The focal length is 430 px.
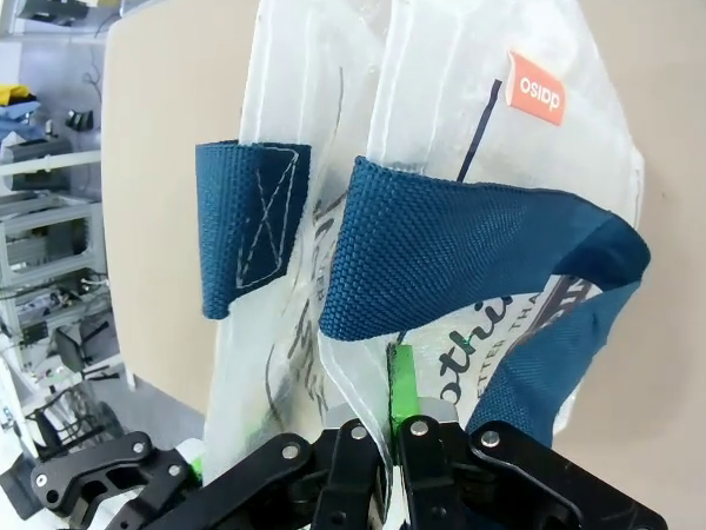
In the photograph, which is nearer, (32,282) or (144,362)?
(144,362)

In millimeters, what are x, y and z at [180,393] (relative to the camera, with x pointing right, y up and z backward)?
(-273, -203, -616)

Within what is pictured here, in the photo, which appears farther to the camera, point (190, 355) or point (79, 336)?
point (79, 336)

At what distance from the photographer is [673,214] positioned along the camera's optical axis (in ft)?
0.860

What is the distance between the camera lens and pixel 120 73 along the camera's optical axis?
0.528 metres

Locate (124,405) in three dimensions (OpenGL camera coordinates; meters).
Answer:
(-1.646, -1.002, -2.646)

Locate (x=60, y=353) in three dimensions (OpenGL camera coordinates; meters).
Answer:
(-1.992, -0.590, -2.383)

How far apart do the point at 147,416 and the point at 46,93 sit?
2425 mm

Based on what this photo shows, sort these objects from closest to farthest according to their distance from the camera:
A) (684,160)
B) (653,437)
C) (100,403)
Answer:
(684,160), (653,437), (100,403)

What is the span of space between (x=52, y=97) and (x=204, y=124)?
9.426ft

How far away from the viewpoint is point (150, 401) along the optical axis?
2402 millimetres

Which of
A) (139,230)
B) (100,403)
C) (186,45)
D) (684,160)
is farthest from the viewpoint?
(100,403)

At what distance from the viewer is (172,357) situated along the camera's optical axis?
0.601 metres

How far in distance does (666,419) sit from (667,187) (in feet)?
0.662

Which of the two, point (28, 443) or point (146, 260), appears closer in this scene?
point (146, 260)

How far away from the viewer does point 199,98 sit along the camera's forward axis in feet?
1.510

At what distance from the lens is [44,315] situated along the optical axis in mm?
1984

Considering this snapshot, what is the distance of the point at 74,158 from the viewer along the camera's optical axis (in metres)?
1.943

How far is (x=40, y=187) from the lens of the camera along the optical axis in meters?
2.234

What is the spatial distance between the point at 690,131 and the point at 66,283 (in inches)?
104.69

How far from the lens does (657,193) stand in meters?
0.266

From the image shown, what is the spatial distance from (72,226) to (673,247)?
8.510ft

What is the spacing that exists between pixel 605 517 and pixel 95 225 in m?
2.474
